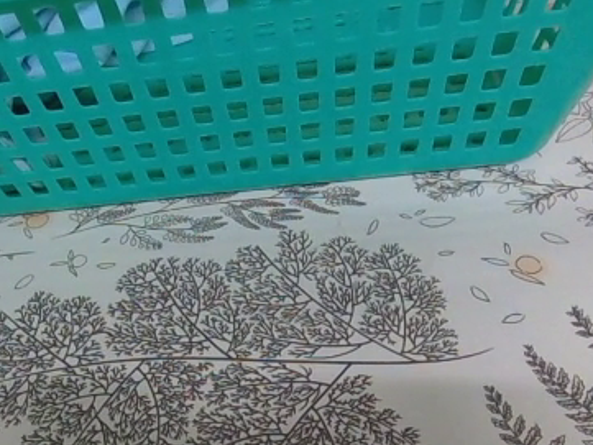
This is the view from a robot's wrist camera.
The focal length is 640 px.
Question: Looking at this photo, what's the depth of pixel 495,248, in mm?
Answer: 211 mm

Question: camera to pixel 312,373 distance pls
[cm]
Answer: 18.4 cm

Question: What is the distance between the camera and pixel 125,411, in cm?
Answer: 17.8 cm

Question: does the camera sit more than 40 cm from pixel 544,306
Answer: No

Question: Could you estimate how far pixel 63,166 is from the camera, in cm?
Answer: 20.9 cm

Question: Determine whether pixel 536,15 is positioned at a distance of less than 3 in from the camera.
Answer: No

